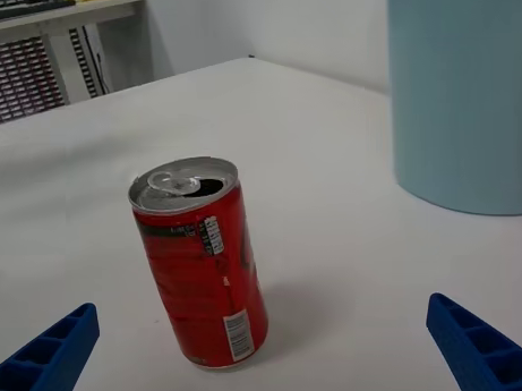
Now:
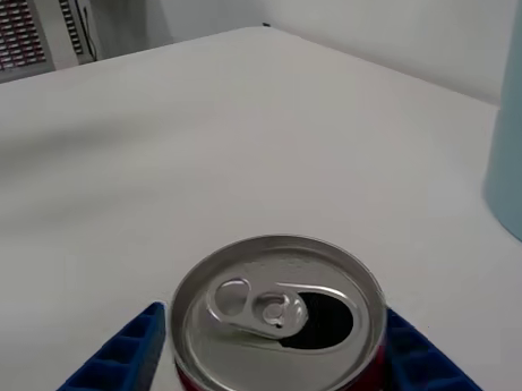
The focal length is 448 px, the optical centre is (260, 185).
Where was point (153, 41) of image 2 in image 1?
[156, 77]
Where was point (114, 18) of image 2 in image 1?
[125, 61]
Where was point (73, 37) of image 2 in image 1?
[87, 82]
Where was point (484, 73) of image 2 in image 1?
hidden
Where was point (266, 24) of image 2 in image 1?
[251, 55]
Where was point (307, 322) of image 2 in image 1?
[200, 189]
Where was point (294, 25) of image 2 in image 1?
[273, 54]
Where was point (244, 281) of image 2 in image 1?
[167, 174]
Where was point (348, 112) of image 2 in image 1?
[305, 118]
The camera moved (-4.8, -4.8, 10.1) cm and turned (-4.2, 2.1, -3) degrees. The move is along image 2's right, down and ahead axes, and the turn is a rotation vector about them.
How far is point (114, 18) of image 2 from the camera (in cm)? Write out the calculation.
Same point in image 1: (125, 61)
Lens distortion: small
Corrected for the turn = (125, 61) rotated by (4.2, -2.1, 3) degrees = (111, 15)
Shift in x = 111 - 114 = -3 px, too small to triangulate
Depth by eye ≈ 201.8 cm
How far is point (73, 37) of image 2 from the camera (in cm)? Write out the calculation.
Same point in image 1: (87, 82)
Lens distortion: small
Corrected for the turn = (87, 82) rotated by (4.2, -2.1, 3) degrees = (71, 35)
Shift in x = 71 - 73 = -2 px, too small to triangulate
Depth by eye ≈ 315.9 cm
